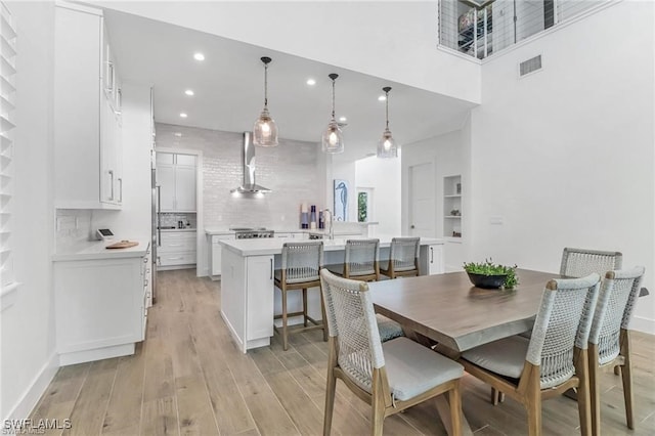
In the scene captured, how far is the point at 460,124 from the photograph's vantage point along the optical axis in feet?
18.5

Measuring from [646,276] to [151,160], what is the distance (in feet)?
18.4

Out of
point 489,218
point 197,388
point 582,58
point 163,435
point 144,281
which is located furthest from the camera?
point 489,218

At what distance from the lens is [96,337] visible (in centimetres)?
247

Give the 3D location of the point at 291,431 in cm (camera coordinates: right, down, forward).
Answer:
(-20, 117, 172)

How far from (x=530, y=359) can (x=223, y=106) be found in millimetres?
4903

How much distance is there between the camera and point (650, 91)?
10.2ft

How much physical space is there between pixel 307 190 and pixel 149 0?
4899mm

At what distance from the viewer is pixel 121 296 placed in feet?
8.33

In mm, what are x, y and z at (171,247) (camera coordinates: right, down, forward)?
(-3136, 586, 6301)

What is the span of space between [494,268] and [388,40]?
307cm

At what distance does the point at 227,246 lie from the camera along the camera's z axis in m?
3.08

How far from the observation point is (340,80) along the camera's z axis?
3818 mm

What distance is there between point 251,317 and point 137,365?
910mm

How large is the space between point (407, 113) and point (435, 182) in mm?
1993

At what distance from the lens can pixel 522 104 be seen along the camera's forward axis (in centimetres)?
417

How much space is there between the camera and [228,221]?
640 centimetres

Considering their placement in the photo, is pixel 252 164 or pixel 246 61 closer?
pixel 246 61

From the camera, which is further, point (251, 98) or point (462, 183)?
point (462, 183)

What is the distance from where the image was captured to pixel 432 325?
4.31 ft

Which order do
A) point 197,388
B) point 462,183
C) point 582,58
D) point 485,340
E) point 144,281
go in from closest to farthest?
point 485,340 < point 197,388 < point 144,281 < point 582,58 < point 462,183

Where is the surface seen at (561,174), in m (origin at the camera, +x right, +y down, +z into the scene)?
(2.82, -0.53, 3.79)

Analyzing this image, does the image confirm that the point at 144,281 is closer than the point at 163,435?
No
